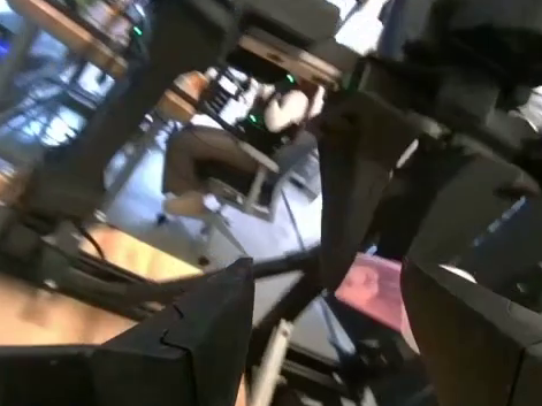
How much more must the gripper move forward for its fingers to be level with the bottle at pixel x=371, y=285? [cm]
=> 3.1
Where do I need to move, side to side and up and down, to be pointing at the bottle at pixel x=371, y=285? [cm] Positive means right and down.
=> 2.0, 2.3
